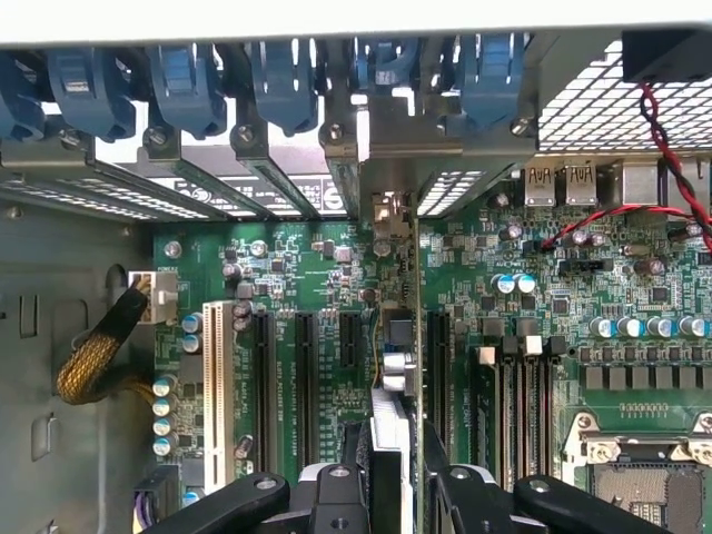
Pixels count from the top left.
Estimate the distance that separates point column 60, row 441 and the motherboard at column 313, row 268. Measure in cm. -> 12.0
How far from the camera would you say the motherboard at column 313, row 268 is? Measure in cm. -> 20.9
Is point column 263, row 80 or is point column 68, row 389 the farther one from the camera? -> point column 68, row 389
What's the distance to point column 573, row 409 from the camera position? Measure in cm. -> 20.4
